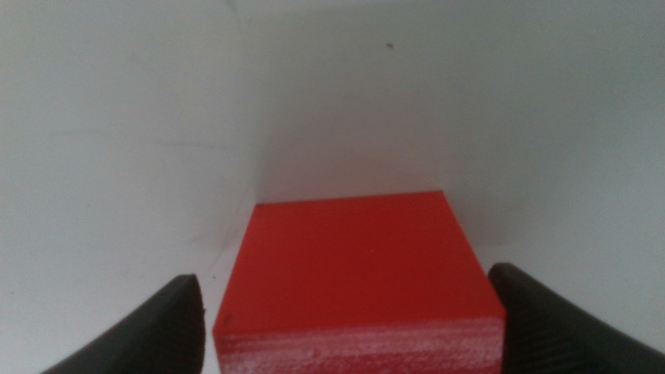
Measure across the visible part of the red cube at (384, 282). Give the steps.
Actual span ≈ 5.4 cm
Endpoints: (229, 282), (488, 282)
Span in pixels = 488 − 229 = 259 px
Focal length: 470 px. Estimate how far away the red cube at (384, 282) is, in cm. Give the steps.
Depth = focal length × actual span / span in pixels = 470 × 5.4 / 259 = 9.8 cm
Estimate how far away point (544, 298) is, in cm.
9.6
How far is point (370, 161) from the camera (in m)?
0.125
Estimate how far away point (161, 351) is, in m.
0.093
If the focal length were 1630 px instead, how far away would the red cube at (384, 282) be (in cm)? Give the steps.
Depth = focal length × actual span / span in pixels = 1630 × 5.4 / 259 = 34.0 cm
